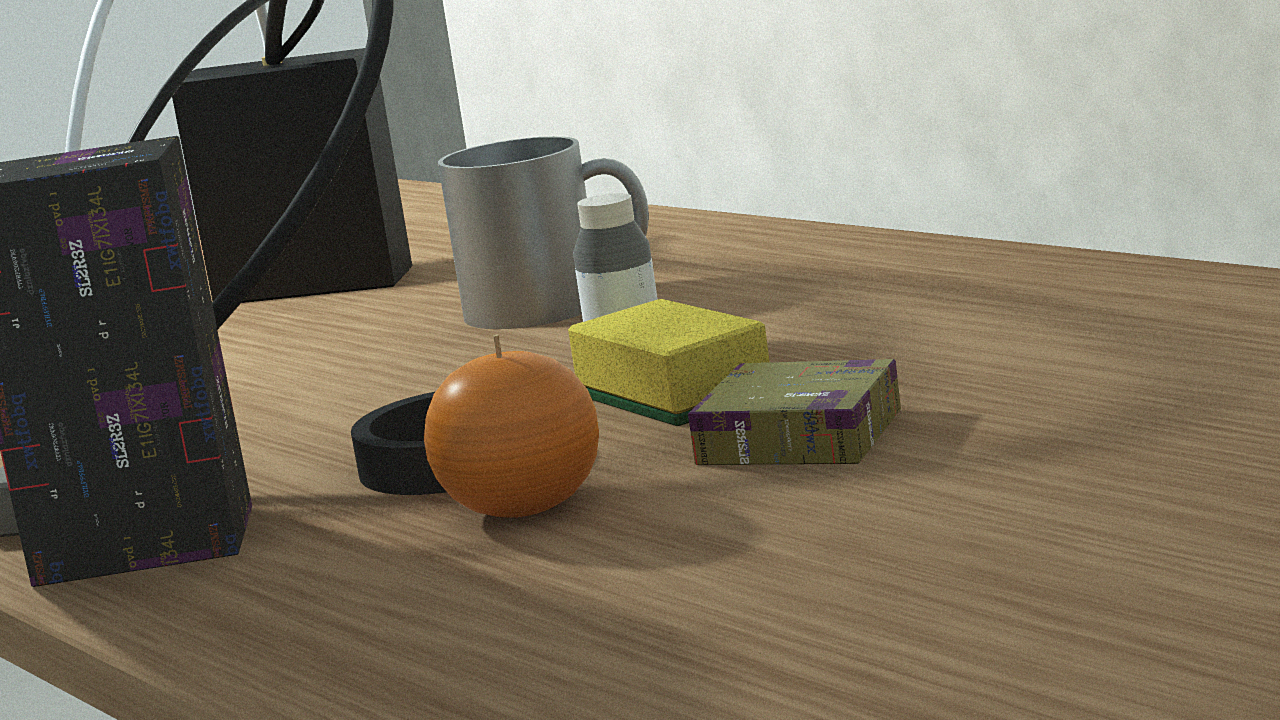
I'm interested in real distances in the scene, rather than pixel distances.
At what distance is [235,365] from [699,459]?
413 millimetres

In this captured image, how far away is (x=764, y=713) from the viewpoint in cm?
74.6

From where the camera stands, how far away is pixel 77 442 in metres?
0.960

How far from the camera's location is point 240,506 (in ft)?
3.302

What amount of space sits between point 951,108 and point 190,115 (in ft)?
1.698

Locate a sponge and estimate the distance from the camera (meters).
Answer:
(662, 356), 1.067 meters

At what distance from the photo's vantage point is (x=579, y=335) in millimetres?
1131

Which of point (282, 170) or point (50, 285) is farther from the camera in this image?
point (282, 170)

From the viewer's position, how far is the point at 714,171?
66.96 inches

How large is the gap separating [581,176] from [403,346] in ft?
0.491

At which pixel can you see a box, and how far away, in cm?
(795, 413), 98.6 cm

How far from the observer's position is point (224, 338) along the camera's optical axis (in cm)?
138.8

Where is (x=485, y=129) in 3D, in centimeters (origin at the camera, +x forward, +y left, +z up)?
(192.3, 13.7, 20.5)

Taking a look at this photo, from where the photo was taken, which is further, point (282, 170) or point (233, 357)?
point (282, 170)

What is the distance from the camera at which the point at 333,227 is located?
1455 millimetres

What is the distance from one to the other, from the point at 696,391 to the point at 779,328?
161 mm

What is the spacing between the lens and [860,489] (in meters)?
0.950

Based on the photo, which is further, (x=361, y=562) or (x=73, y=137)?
(x=73, y=137)

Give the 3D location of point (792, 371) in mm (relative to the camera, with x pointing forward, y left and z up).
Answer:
(1046, -74, -6)
